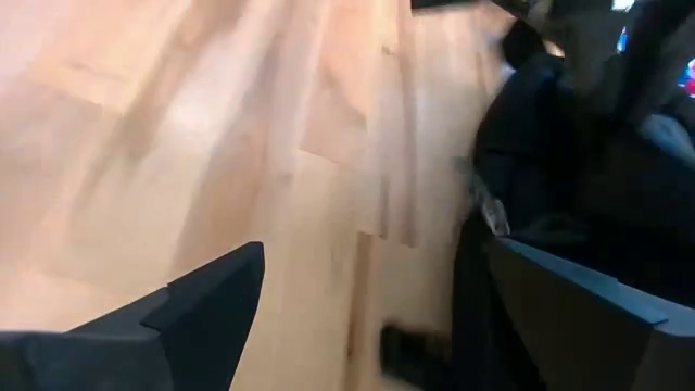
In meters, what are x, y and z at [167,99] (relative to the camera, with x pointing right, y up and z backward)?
(-0.097, 0.052, -0.186)

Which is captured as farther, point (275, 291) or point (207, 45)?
point (207, 45)

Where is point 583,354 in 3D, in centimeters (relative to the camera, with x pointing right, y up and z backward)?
(4.8, -3.2, -7.0)

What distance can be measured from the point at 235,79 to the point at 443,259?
17.3 cm

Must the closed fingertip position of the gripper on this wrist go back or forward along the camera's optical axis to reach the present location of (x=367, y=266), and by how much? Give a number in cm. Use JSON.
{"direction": "forward", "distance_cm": 9.0}

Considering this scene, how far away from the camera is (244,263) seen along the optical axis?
8.8 centimetres

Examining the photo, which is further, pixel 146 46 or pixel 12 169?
pixel 146 46

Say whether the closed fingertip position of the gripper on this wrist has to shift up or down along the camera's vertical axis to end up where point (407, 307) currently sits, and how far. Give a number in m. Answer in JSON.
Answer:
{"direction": "down", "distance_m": 0.045}

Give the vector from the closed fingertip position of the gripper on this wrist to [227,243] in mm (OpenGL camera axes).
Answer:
(-69, -4, -59)

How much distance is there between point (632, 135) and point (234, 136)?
212 mm

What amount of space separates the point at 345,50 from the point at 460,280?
0.191 meters

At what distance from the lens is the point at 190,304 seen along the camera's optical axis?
0.066m

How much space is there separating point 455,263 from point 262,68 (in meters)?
0.177

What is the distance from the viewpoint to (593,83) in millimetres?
166

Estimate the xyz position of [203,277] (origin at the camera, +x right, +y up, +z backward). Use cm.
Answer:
(-3.2, -1.8, -7.7)

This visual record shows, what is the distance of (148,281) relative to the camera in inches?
5.75

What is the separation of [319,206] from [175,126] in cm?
8.7

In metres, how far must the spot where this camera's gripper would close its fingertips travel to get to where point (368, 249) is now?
0.096

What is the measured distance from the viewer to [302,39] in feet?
0.842

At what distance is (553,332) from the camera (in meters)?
0.079

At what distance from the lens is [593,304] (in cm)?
6.7

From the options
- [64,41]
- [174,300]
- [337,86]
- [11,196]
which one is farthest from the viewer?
[337,86]

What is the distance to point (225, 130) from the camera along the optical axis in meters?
0.194

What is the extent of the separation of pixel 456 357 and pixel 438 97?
0.211 metres

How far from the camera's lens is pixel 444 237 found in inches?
9.31

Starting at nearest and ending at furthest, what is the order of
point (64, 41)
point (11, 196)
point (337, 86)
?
1. point (11, 196)
2. point (64, 41)
3. point (337, 86)

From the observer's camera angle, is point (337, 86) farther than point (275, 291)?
Yes
